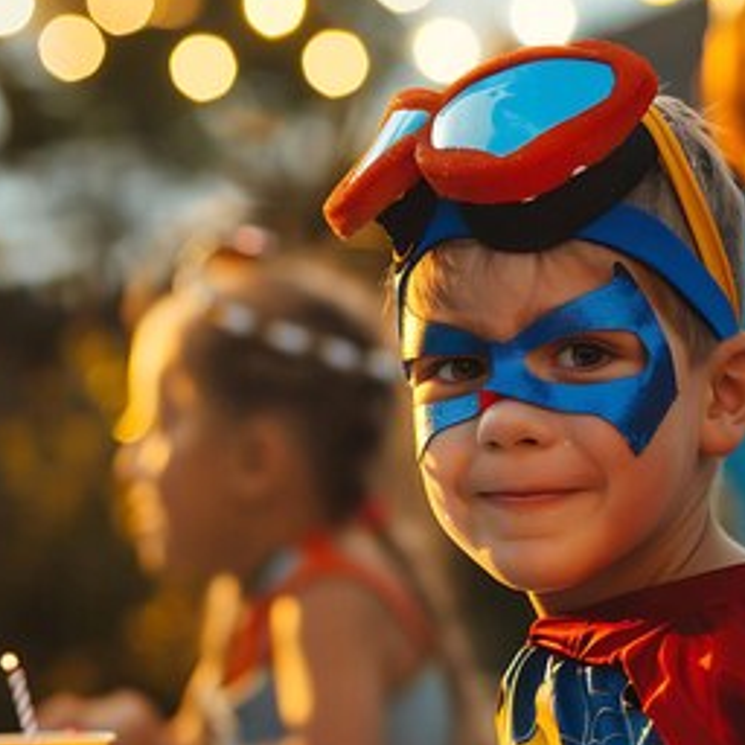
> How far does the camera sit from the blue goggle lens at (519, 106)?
The distance between the lens and the blue goggle lens at (519, 106) is 4.3ft.
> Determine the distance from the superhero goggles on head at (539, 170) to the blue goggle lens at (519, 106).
Measured in 3D, the distance from the superhero goggles on head at (539, 170) to the blue goggle lens at (519, 106) is 0.1ft.
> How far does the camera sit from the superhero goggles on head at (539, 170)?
The scene depth at the superhero goggles on head at (539, 170) is 4.3ft.
